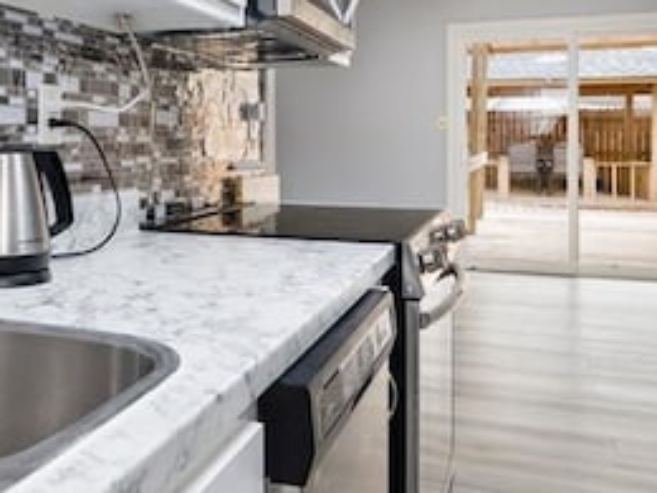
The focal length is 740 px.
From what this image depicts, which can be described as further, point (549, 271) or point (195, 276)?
point (549, 271)

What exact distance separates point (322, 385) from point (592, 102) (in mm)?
6110

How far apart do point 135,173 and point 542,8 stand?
5.14m

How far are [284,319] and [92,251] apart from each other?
0.76 meters

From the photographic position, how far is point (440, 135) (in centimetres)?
654

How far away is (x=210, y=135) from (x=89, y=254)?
1.15 meters

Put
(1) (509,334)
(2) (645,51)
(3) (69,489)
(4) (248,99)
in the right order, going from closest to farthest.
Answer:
(3) (69,489) → (4) (248,99) → (1) (509,334) → (2) (645,51)

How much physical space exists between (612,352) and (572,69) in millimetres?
2914

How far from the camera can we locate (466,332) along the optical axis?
455cm

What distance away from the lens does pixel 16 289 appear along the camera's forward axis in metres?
1.18

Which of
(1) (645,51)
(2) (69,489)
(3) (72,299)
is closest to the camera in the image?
(2) (69,489)

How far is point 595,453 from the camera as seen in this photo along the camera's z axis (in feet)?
9.90

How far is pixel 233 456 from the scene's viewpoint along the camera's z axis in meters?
0.83

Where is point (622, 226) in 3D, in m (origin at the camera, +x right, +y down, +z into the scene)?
(2.49, -0.24, 7.41)

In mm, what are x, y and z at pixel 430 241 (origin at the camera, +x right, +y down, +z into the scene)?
(240, -22, 2013)

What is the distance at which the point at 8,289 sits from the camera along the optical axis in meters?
1.17

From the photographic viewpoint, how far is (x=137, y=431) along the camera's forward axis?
642mm

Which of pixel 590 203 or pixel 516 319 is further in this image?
pixel 590 203

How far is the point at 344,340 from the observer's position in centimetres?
115

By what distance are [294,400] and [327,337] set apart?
9.6 inches

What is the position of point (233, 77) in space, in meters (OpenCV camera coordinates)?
(-0.38, -0.68, 2.93)

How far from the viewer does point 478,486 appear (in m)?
2.67

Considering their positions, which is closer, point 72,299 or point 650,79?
point 72,299
